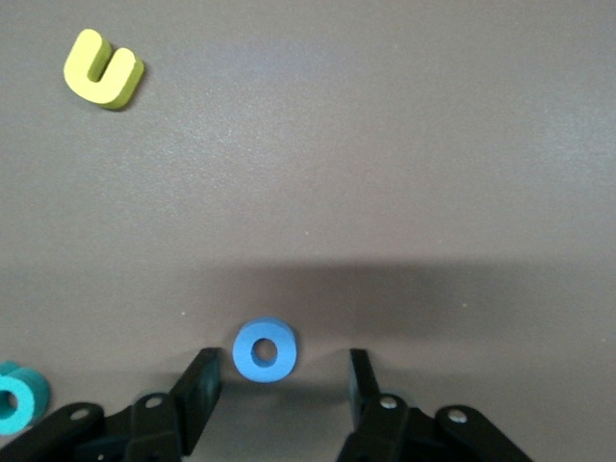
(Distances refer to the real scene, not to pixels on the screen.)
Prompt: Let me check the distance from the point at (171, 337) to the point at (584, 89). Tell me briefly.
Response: 197 mm or so.

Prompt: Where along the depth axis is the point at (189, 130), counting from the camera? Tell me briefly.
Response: Around 150 mm.

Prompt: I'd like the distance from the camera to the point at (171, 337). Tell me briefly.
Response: Roughly 153 mm.

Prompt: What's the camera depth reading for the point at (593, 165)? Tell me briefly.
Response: Around 152 mm.

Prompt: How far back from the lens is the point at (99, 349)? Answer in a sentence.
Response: The camera is 153 mm from the point at (99, 349).

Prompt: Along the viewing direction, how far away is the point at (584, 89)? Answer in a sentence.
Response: I'd estimate 150 mm.

